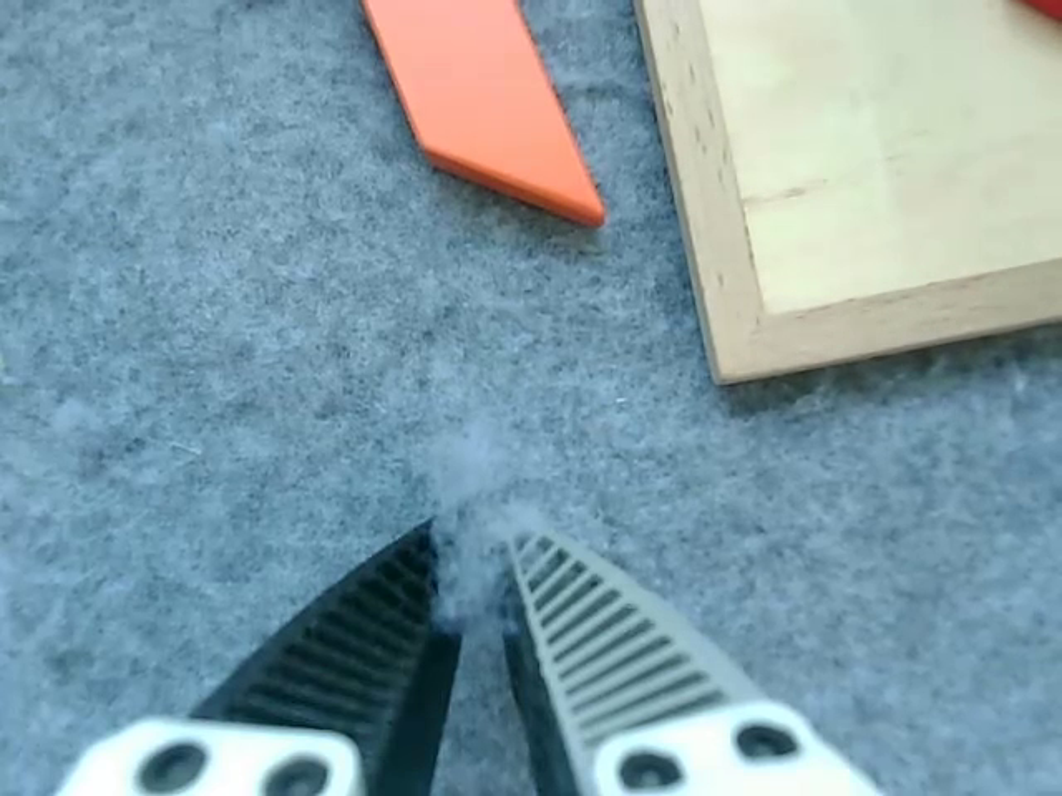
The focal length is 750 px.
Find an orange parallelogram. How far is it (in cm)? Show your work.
Pixel: (482, 100)
Endpoints: (416, 140), (551, 83)
Span in the image = √((551 - 416)² + (140 - 83)²) = 147 px
Physical span ≈ 2.5 cm
Depth = focal length × physical span / span in the image = 750 × 2.5 / 147 = 12.8 cm
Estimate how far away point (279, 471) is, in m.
0.14
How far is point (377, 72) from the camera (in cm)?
14.1
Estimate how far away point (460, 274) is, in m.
0.14
